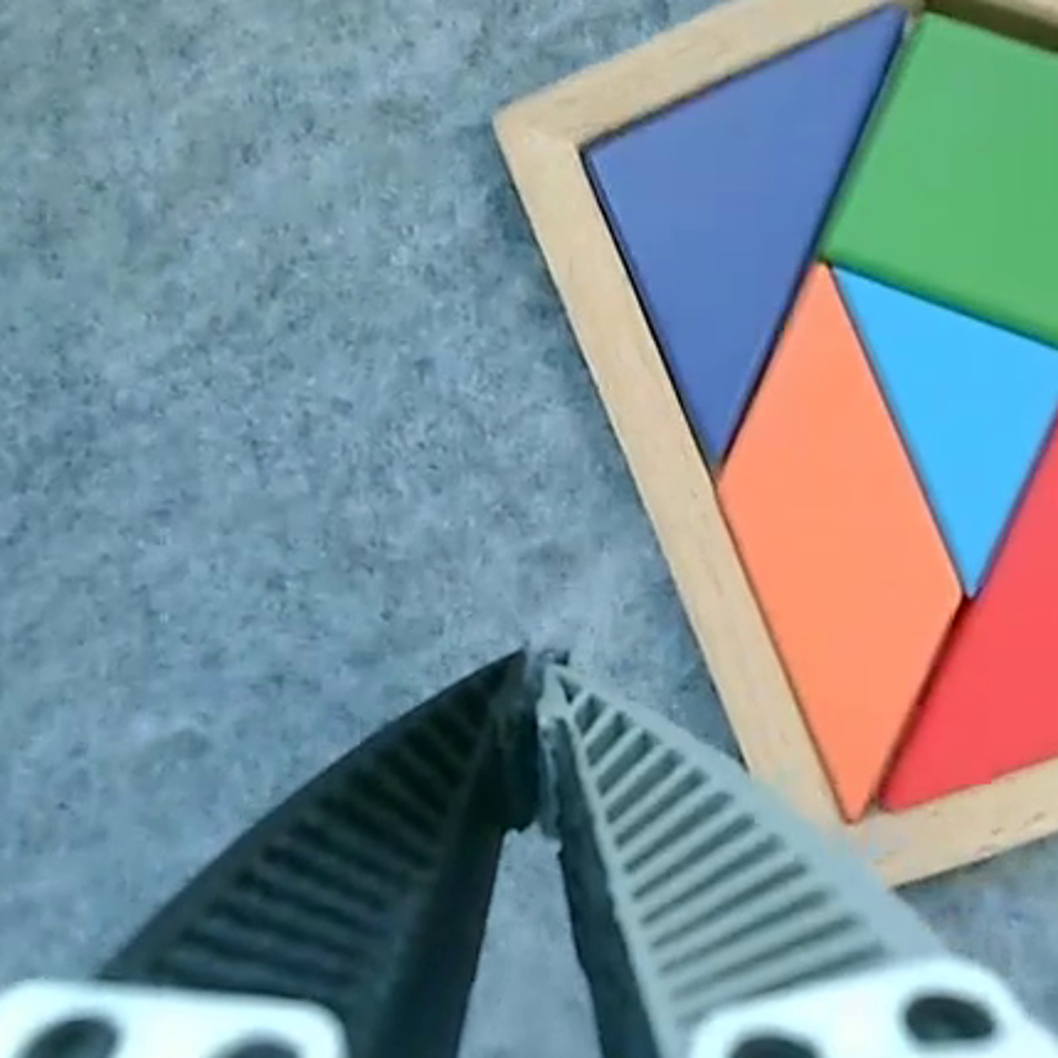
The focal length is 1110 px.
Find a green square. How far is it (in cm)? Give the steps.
Location: (1004, 161)
Edges: (951, 304), (1045, 50)
Span in the image = √((1045 − 951)² + (304 − 50)²) = 271 px
True span ≈ 3.4 cm
Depth = focal length × true span / span in the image = 1110 × 3.4 / 271 = 13.9 cm
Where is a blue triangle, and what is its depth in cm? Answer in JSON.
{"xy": [972, 390], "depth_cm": 14.4}
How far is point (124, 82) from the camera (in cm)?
17.9
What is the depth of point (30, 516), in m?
0.179
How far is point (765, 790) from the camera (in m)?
0.100
